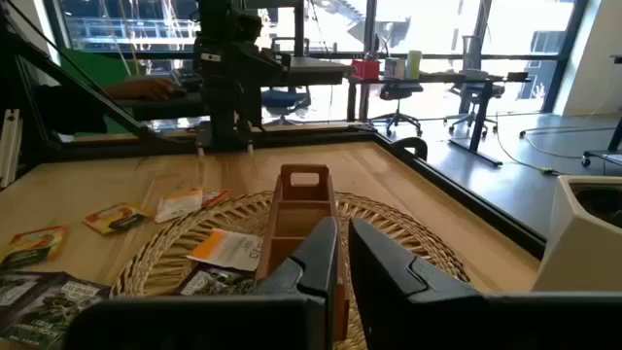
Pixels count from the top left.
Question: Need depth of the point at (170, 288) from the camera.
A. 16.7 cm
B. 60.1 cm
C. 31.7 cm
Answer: C

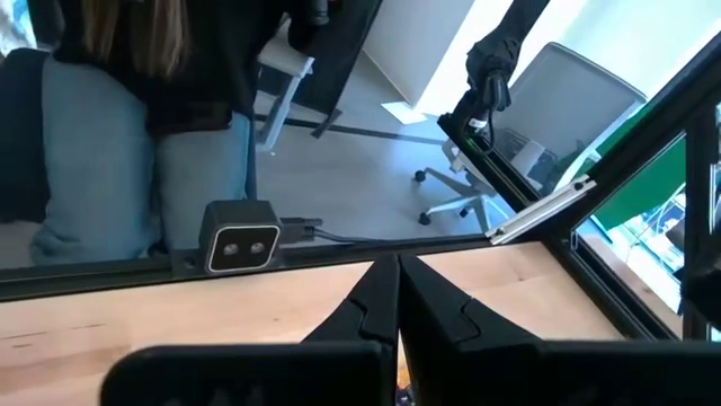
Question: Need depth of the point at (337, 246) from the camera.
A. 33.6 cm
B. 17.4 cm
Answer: A

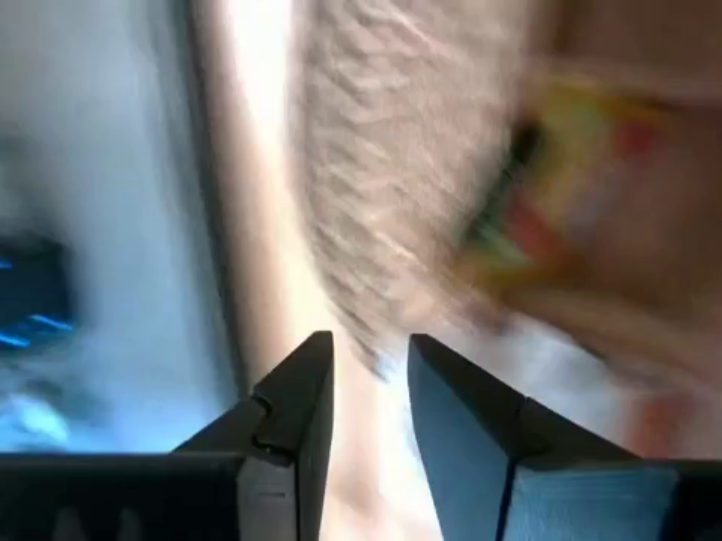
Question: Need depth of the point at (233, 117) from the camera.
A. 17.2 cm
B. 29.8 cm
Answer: B

